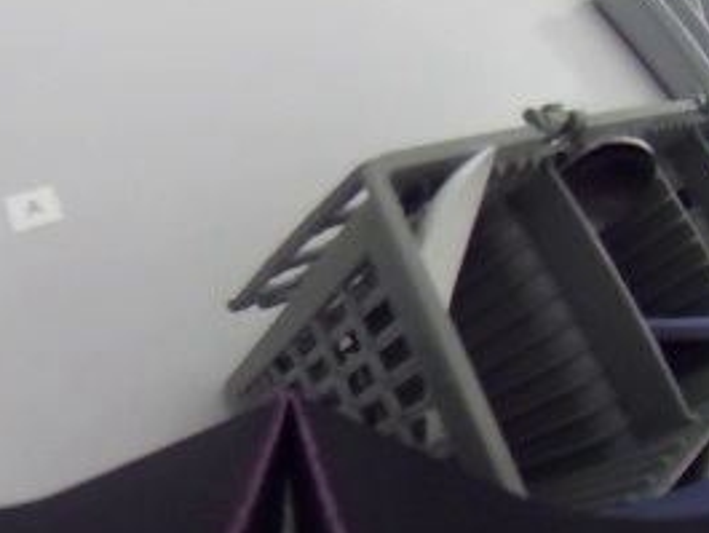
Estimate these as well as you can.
So how far away from us is pixel (480, 108) in this picture? Measure in mm.
324 mm.
Which is nearest the camera out of pixel (295, 151) and pixel (488, 17)?
Pixel (295, 151).
distance from camera to pixel (185, 352)? Measure in mm.
193 mm.
Depth reading at pixel (413, 140)? Measure in mm.
287 mm.
Find the distance between pixel (49, 145) and the camera. Measure in mm.
204 mm.
